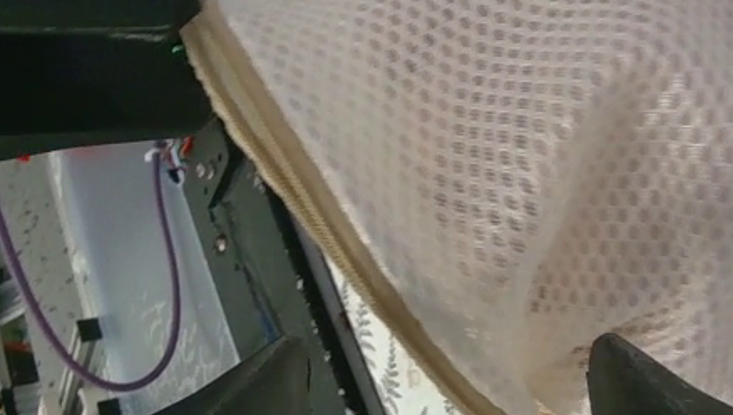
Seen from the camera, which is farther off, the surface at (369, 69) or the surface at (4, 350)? I think the surface at (4, 350).
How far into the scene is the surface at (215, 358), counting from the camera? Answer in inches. The surface at (215, 358) sits about 22.8 in away.
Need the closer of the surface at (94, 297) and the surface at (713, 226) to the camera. I'd say the surface at (713, 226).
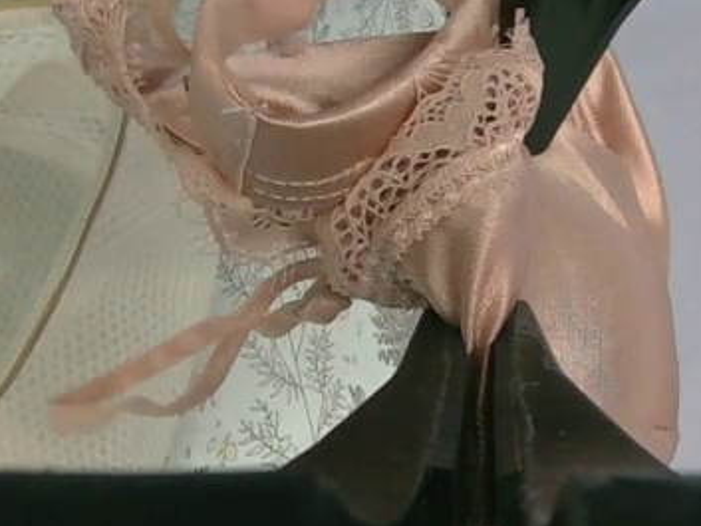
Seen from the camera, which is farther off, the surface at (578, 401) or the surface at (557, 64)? I think the surface at (557, 64).
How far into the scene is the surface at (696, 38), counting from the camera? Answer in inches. The surface at (696, 38) sits about 23.0 in away.
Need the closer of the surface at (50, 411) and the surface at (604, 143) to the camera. I'd say the surface at (604, 143).
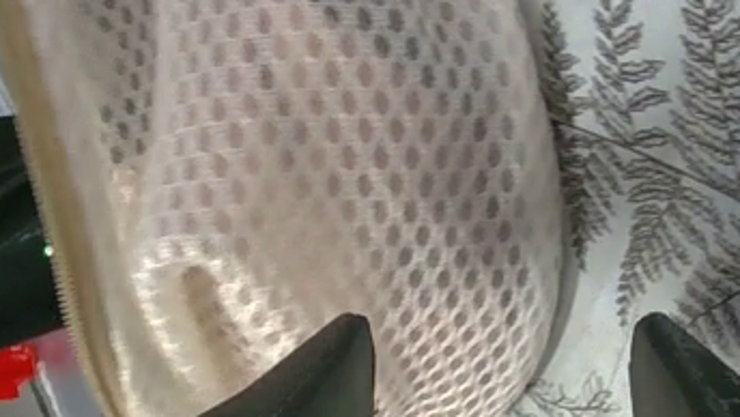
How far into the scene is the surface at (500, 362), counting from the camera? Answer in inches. The surface at (500, 362) sits about 6.8 in away.
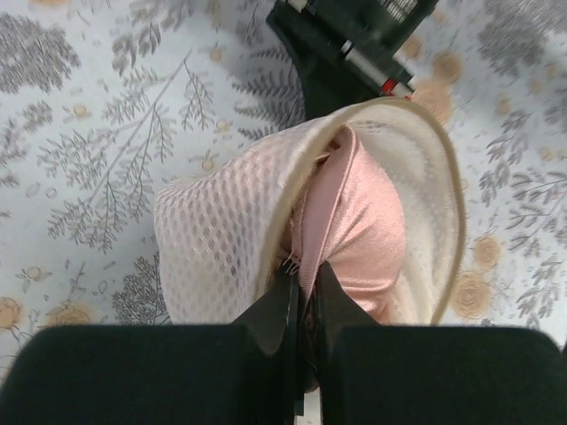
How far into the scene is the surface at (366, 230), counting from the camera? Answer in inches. The surface at (366, 230) sits about 5.1 in away.
